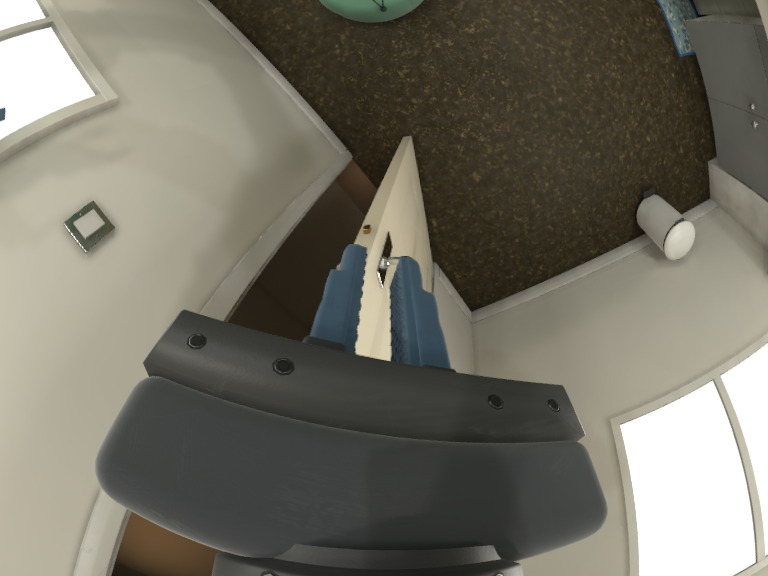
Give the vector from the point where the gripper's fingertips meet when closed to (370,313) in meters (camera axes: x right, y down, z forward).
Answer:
(-0.020, 0.053, 0.331)

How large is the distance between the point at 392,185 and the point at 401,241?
16.6cm

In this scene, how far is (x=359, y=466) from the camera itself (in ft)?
0.14

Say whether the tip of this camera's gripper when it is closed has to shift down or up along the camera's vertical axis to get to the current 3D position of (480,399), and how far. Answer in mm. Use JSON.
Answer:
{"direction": "down", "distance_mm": 38}

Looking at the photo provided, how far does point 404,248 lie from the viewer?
0.87 meters

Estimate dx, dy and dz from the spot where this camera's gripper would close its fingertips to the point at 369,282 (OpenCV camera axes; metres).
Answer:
(-0.022, 0.001, 0.337)

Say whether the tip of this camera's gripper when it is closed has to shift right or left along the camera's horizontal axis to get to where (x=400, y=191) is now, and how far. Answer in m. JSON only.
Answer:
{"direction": "right", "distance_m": 0.053}

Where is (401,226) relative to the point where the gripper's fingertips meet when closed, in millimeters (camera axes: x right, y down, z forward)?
(55, -174, 714)

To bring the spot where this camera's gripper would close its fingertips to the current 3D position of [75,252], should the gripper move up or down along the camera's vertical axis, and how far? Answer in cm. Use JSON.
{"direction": "up", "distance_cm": 5.4}

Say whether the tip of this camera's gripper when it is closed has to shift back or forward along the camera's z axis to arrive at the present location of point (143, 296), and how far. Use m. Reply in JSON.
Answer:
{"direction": "forward", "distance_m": 0.270}

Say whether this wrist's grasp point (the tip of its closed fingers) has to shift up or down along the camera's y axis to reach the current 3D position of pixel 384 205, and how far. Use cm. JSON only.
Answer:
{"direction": "up", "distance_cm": 17.9}

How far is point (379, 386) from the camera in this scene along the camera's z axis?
0.06m

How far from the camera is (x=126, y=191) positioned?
1.424ft

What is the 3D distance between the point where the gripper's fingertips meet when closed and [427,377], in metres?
0.09

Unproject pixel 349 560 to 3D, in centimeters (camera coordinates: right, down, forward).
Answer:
(-0.5, 3.7, 2.7)

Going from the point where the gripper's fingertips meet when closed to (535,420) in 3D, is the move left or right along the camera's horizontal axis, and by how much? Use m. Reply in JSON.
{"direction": "right", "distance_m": 0.041}

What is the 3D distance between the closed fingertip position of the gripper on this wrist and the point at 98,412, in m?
0.52

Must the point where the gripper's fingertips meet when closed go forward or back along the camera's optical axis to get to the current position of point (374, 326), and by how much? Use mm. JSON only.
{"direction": "forward", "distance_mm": 348}

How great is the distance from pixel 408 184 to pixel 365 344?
0.84 meters
